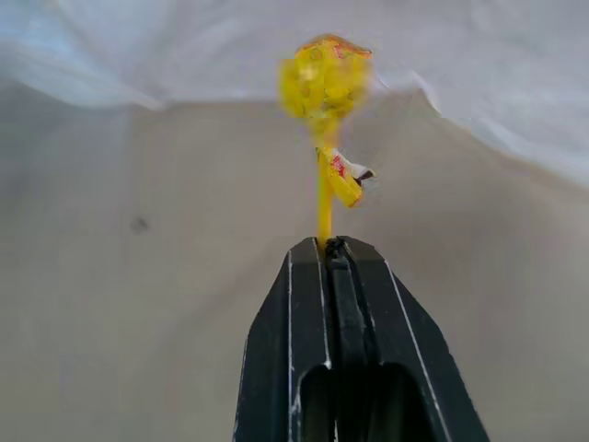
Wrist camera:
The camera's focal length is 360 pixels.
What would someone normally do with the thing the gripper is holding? It is a sweet on a stick, normally unwrapped and then licked or sucked as a treat.
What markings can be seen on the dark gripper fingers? They have thin, pale lines running along their edges.
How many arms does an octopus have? Eight arms
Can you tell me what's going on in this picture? A dark gripper holds a yellow-wrapped lollipop by its stick above a plain beige surface, with whitish sheeting at the top.
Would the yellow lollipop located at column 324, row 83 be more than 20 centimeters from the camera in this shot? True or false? false
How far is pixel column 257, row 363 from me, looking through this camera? The depth is 5.8 centimeters.
